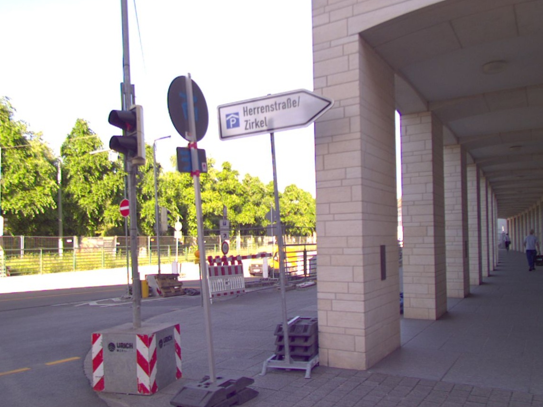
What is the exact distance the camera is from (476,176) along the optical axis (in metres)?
15.1

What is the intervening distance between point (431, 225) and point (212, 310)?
5.89 metres

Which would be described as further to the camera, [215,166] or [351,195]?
[351,195]

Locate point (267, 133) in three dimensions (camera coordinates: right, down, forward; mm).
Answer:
(-52, -744, 5316)

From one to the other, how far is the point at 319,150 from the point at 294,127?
47 centimetres

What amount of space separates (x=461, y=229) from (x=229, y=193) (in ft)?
137

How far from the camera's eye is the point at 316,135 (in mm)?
5477

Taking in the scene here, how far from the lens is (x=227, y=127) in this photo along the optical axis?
560 centimetres

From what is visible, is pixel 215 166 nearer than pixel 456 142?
Yes

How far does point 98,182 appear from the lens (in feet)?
117

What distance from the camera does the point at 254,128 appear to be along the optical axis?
17.7 ft

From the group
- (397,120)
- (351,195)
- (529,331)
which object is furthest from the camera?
(529,331)

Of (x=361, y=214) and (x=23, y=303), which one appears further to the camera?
(x=23, y=303)

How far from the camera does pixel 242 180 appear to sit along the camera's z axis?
198 ft

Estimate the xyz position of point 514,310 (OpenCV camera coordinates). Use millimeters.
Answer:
(4813, 2085, 9782)

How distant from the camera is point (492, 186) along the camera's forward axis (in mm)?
21444

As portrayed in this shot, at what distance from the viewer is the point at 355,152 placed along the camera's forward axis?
5.34 meters

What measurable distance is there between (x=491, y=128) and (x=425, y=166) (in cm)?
321

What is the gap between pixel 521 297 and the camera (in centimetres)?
1187

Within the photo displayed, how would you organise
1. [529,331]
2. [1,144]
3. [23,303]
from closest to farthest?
[529,331] → [23,303] → [1,144]

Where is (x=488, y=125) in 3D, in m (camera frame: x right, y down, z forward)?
(4.63, -1.61, 10.73)

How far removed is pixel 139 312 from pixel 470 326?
25.4 ft

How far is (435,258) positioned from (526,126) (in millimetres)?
4328
